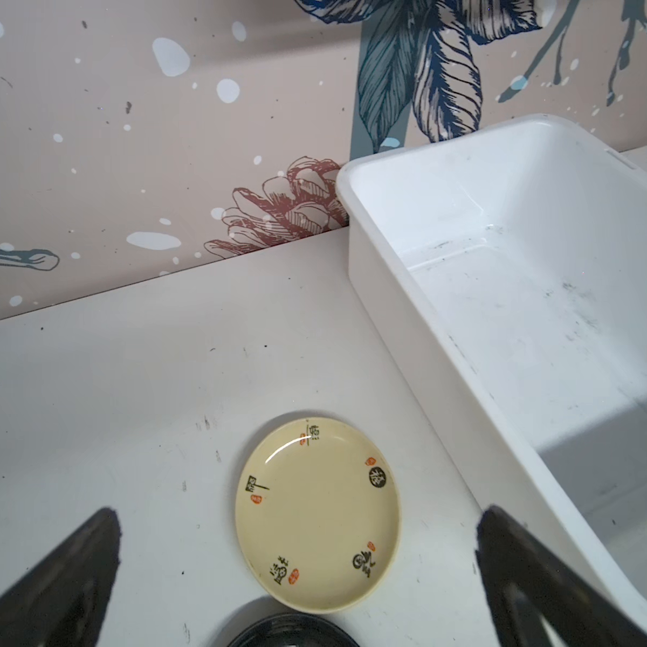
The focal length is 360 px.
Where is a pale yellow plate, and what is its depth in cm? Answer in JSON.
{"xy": [316, 497], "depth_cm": 35.0}
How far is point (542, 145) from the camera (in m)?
0.456
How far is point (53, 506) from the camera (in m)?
0.350
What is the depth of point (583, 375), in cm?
41.7
